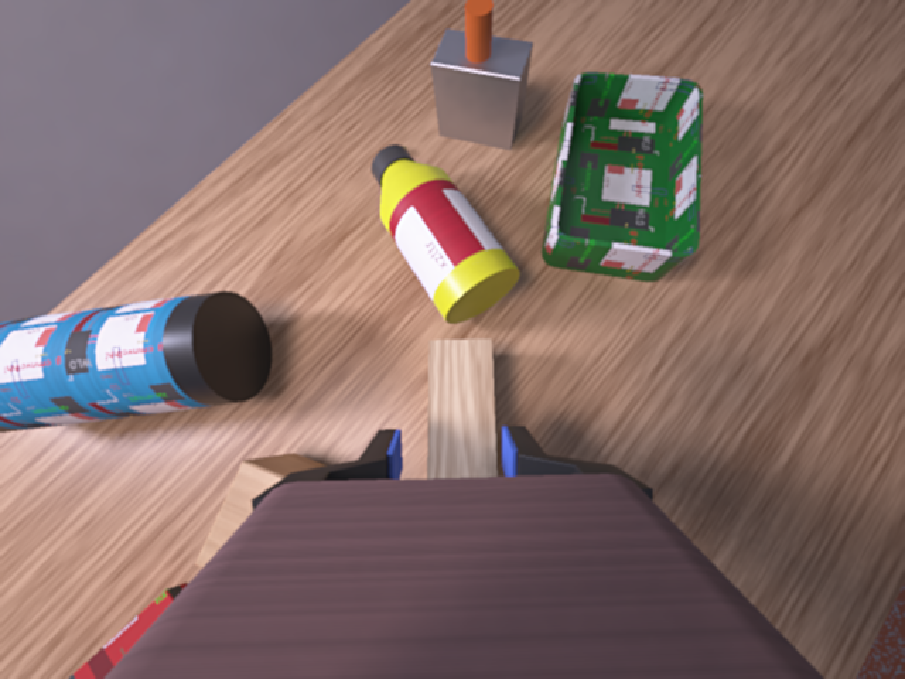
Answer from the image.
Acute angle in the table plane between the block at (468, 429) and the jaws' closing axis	89°
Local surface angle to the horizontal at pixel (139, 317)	23°
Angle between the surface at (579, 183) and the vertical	90°
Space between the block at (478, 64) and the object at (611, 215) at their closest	0.032 metres
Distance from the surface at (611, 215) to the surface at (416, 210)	0.144 metres
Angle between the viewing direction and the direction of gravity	16°
